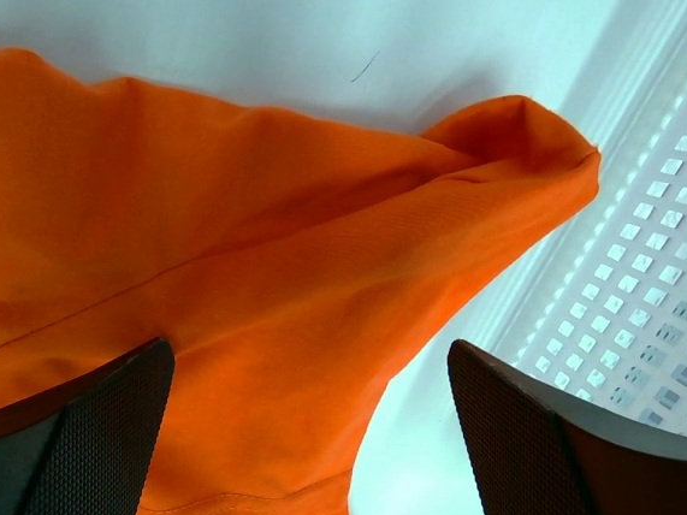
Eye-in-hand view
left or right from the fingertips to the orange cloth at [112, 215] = left
